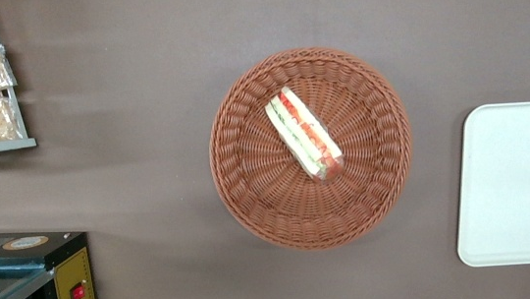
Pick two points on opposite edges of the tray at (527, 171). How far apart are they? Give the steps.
True size ≈ 26.6 cm
Edges: (526, 103), (526, 263)
Size in the image = 263 - 103 = 160 px
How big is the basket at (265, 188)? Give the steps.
True size ≈ 29.2 cm
Edges: (310, 48), (310, 249)
Size in the image = 249 - 48 = 201 px
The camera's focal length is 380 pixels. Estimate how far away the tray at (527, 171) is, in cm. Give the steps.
Depth = focal length * true size / size in the image = 380 * 26.6 / 160 = 63.2 cm
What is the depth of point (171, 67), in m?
0.583
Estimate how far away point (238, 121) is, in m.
0.576
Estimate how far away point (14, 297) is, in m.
0.467
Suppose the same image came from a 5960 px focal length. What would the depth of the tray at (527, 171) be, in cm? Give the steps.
Depth = focal length * true size / size in the image = 5960 * 26.6 / 160 = 990.9 cm
